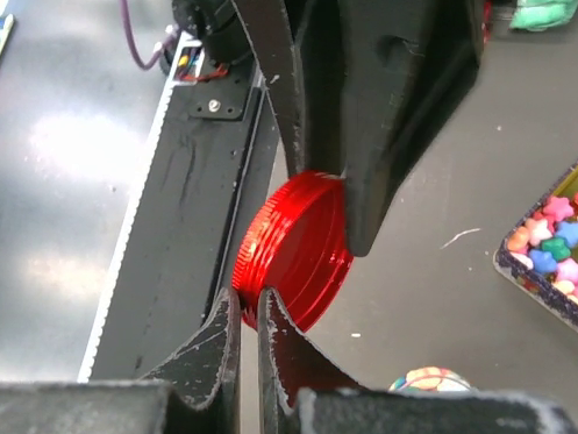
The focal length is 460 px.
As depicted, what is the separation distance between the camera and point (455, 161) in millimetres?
470

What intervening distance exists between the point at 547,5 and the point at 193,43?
0.40 m

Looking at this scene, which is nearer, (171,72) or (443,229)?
(443,229)

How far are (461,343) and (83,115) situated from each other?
53.6cm

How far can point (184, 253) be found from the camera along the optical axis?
1.640 ft

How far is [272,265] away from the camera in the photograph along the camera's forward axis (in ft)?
0.45

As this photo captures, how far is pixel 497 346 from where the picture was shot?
40.4cm

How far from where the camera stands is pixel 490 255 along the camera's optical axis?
0.43m

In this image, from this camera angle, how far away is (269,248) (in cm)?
13.5

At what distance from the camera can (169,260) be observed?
501 millimetres

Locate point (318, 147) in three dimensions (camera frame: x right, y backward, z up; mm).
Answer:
(10, -157, 23)

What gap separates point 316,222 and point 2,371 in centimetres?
52.1

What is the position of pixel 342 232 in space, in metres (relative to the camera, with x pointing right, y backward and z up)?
(0.019, -0.162, -0.005)

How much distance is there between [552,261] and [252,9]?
37.1 cm

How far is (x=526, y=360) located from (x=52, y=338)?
48.8 centimetres

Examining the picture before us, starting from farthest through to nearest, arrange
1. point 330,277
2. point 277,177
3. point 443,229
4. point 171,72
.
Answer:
point 171,72, point 277,177, point 443,229, point 330,277

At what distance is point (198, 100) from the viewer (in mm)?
558

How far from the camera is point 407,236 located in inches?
17.90

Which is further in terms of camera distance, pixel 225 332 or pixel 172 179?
pixel 172 179

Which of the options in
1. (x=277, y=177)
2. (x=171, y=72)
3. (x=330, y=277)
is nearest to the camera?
(x=330, y=277)

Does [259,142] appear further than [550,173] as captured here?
Yes

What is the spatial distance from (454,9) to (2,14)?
0.83 meters

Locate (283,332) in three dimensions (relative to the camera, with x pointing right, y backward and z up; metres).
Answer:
(-0.001, -0.106, -0.027)
